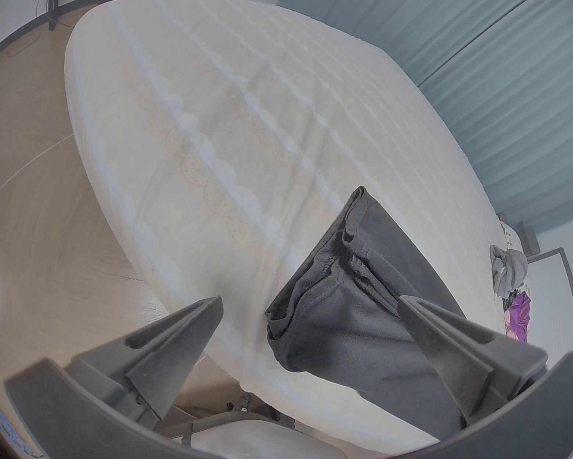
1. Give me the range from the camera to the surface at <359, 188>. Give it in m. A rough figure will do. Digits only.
0.20
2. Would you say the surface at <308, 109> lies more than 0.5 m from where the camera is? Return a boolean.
false
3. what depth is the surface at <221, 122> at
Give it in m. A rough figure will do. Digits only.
0.15
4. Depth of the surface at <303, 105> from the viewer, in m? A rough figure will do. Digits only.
0.21
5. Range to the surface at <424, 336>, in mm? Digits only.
65
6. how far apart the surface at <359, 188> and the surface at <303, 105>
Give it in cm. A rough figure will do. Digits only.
13
